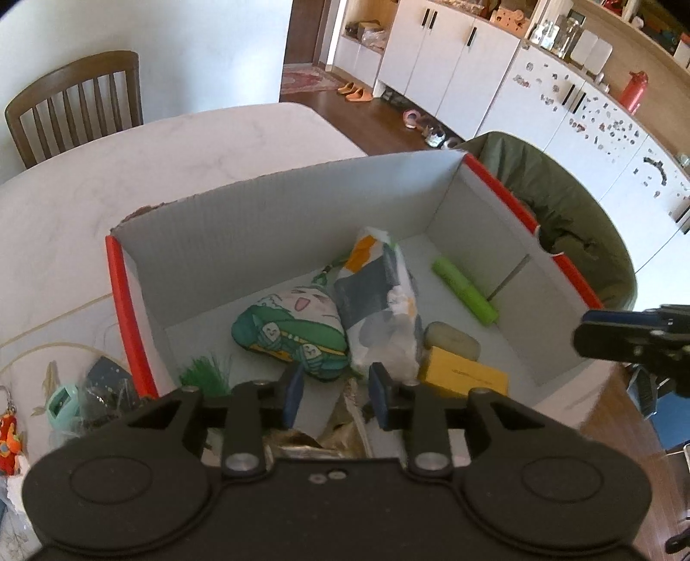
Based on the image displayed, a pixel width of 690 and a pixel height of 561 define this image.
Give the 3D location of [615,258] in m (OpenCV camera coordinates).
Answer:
(0.501, -0.065, 0.421)

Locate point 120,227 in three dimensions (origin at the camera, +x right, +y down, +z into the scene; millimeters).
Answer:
(-115, -35, 138)

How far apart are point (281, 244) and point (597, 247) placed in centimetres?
56.6

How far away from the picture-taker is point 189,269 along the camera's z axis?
193 millimetres

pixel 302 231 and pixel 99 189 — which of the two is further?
pixel 99 189

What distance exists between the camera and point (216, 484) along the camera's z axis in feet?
0.17

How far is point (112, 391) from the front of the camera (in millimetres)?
185

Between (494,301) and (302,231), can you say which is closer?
(302,231)

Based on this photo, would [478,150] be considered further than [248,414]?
Yes

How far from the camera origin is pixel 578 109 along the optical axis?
3.457ft

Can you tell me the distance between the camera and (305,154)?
379 mm

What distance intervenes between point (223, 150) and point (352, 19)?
2746mm

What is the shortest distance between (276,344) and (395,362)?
0.253ft

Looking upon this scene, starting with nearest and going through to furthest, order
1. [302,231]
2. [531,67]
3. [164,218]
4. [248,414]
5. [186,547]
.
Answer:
1. [186,547]
2. [248,414]
3. [164,218]
4. [302,231]
5. [531,67]

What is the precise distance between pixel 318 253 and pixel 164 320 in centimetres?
13.3

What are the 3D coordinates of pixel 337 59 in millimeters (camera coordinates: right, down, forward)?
(-19, -2094, 2319)

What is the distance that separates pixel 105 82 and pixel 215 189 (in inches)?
37.42

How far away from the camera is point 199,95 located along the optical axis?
3.028 ft

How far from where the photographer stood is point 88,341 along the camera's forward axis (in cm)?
20.2

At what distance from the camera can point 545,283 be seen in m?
0.22

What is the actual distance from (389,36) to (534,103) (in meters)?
1.22

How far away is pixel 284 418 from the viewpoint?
0.329 feet

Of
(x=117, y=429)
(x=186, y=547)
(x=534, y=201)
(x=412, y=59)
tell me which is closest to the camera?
(x=186, y=547)
